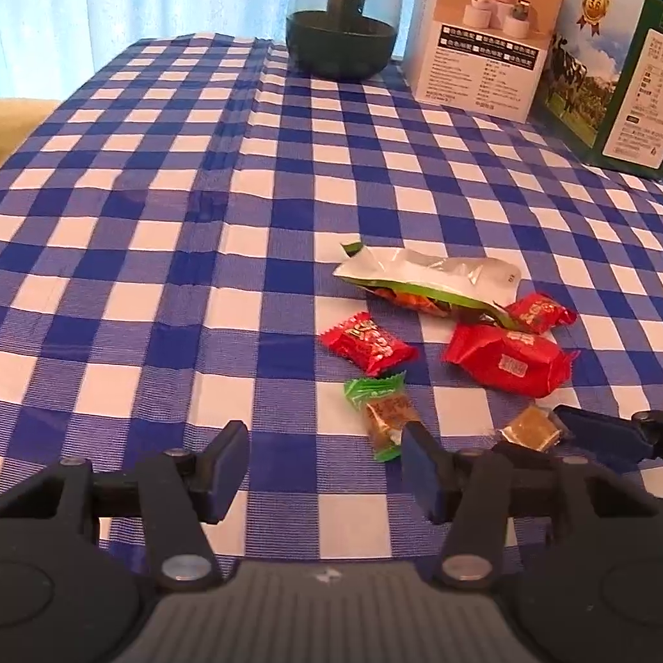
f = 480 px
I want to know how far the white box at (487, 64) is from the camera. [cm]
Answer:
The white box at (487, 64) has a depth from the camera of 43.3 cm.
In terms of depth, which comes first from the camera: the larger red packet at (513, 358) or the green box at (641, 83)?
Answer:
Between the larger red packet at (513, 358) and the green box at (641, 83), the one that comes first in depth is the larger red packet.
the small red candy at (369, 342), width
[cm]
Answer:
Edge to edge, the small red candy at (369, 342) spans 2.1 cm.
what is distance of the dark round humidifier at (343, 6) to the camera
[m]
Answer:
The dark round humidifier at (343, 6) sits 0.441 m from the camera.
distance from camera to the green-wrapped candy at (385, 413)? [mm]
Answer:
Along the camera's viewing axis, the green-wrapped candy at (385, 413) is 196 mm out.
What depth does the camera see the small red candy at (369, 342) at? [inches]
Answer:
In camera coordinates, the small red candy at (369, 342) has a depth of 8.6 in.
